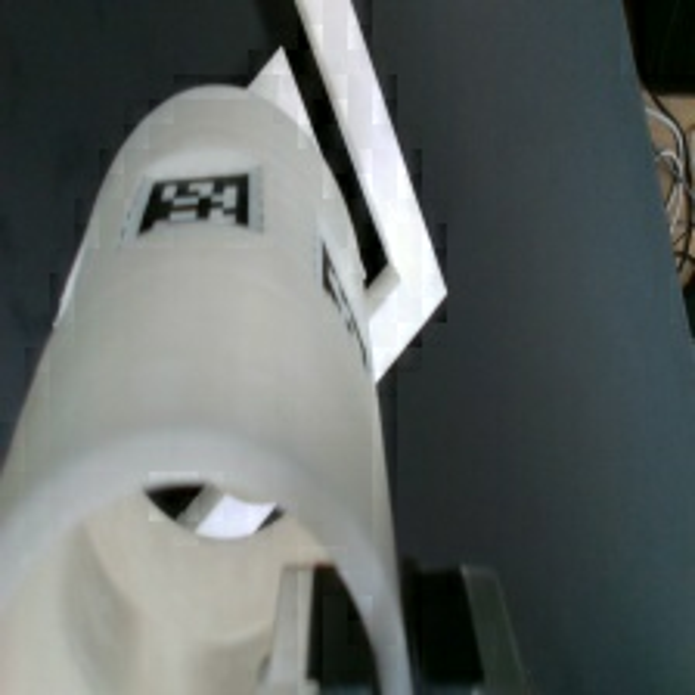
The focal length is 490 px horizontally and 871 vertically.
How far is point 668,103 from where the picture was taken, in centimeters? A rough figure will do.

119 cm.

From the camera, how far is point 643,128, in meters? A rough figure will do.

Close to 0.31 m.

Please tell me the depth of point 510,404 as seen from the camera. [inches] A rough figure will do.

Estimated at 13 in.

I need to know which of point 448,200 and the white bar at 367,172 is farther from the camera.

Point 448,200 is the more distant one.

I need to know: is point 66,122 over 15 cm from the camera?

yes

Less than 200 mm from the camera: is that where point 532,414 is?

no

